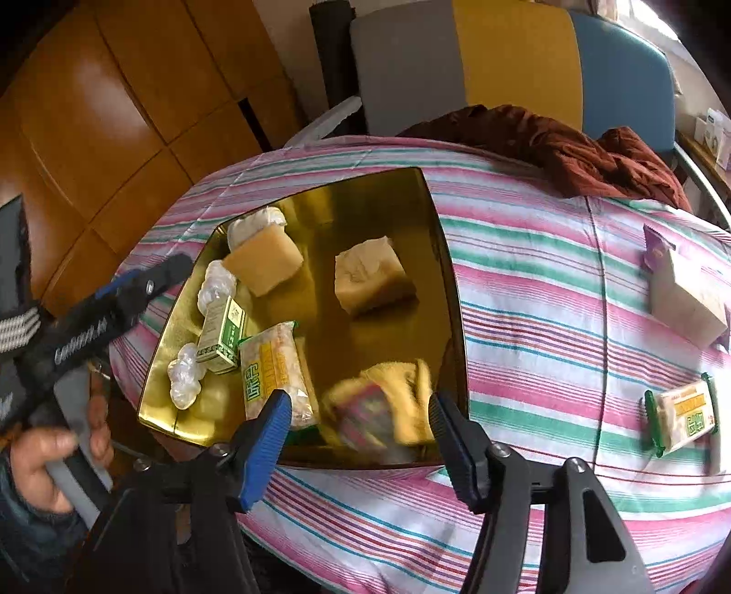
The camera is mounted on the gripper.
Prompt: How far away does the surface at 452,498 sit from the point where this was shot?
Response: ~0.147 metres

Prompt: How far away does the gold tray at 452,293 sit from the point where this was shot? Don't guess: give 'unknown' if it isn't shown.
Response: ~0.172 metres

